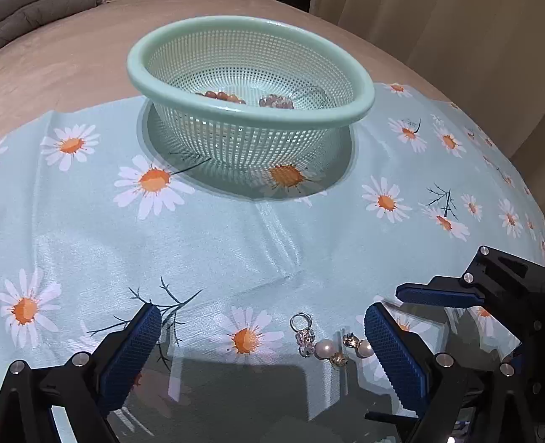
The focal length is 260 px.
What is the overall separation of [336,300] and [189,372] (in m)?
0.102

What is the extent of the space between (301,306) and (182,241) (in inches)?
3.38

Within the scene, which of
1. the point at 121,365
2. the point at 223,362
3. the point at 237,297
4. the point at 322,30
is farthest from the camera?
the point at 322,30

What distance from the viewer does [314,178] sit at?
0.216 metres

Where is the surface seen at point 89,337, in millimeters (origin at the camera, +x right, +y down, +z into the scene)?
(-102, 64, 107)

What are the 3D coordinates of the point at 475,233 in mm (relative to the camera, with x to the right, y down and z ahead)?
(237, 10, 234)

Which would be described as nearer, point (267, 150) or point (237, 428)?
point (237, 428)

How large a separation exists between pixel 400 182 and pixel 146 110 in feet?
0.870

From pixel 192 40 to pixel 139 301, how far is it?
0.255 meters

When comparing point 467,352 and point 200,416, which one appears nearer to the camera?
point 200,416

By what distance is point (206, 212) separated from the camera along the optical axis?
0.571ft

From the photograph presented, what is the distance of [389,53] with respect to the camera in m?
1.019

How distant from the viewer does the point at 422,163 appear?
273 mm

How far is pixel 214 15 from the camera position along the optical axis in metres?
0.470

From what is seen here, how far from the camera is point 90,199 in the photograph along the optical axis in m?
0.153

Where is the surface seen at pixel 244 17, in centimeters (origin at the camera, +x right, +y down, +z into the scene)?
(-2.9, -23.3, 22.7)

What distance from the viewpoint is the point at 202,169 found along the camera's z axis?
0.635 feet

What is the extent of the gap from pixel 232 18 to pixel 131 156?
192mm

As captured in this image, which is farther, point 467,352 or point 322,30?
point 322,30

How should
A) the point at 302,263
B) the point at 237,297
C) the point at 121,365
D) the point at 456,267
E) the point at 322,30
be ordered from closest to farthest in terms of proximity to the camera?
1. the point at 121,365
2. the point at 237,297
3. the point at 302,263
4. the point at 456,267
5. the point at 322,30

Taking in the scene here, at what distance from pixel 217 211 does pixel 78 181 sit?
115mm

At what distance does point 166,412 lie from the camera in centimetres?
9.9

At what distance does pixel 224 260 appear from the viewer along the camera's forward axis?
0.160 m
